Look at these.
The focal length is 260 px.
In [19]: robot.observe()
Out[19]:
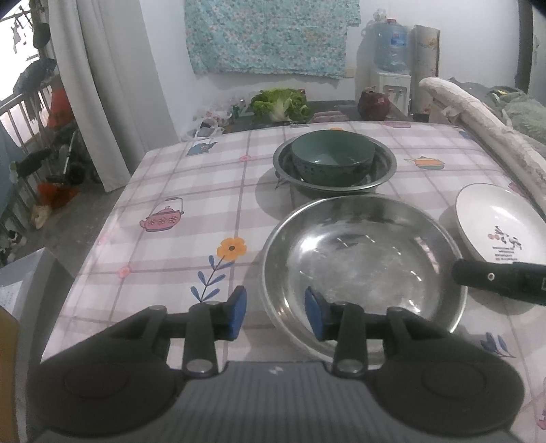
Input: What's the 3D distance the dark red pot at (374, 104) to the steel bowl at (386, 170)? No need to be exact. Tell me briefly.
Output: My estimate is 43 centimetres.
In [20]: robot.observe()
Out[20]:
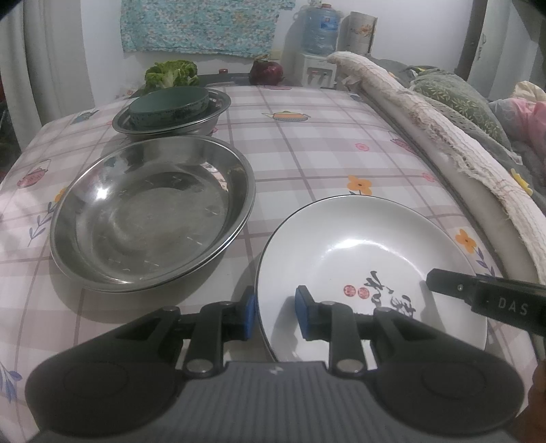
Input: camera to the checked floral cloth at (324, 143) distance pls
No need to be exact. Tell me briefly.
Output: It's 35 centimetres away.
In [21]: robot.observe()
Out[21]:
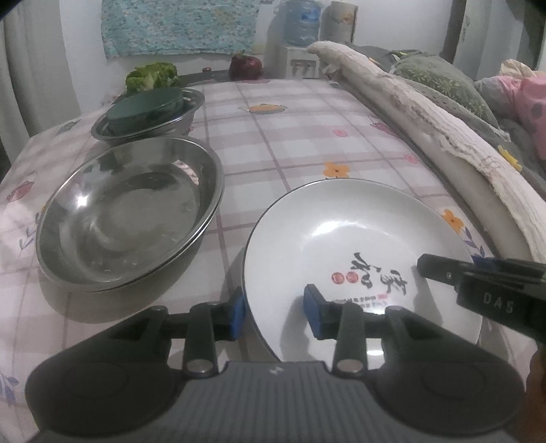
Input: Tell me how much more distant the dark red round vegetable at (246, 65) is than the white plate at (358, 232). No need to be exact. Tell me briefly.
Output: It's 37 centimetres farther away.
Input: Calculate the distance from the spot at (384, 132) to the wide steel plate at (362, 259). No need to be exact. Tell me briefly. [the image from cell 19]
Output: It's about 36 centimetres.
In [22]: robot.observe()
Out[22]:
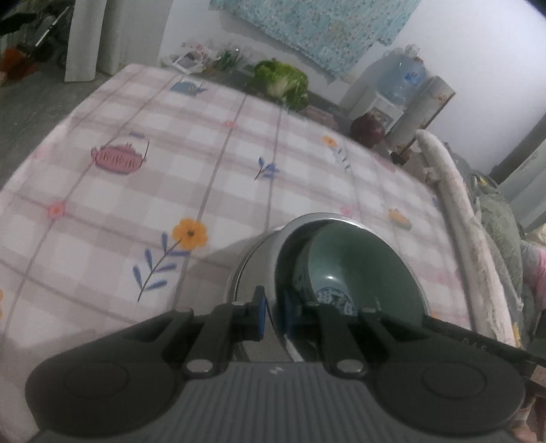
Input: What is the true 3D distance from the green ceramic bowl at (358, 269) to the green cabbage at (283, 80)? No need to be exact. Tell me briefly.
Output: Approximately 54 centimetres.
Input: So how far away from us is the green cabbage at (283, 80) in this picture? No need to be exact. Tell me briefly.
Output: Its depth is about 56 centimetres.
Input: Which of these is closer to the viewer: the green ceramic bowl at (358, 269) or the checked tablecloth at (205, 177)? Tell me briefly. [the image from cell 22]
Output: Going with the green ceramic bowl.
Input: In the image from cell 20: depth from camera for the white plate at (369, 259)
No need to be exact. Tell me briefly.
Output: About 20 centimetres from the camera.
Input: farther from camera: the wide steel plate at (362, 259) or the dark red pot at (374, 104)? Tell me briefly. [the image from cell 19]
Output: The dark red pot is the more distant one.
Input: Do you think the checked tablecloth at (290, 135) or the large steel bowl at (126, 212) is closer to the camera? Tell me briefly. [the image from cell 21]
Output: The large steel bowl.
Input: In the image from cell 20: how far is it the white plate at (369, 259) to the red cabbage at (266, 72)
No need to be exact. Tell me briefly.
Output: The distance is about 62 centimetres.
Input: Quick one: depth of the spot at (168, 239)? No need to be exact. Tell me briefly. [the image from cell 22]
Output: Close to 23 centimetres.
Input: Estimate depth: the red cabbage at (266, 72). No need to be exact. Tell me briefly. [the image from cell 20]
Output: Maybe 60 centimetres.
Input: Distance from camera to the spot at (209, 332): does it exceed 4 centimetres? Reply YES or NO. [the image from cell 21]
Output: YES
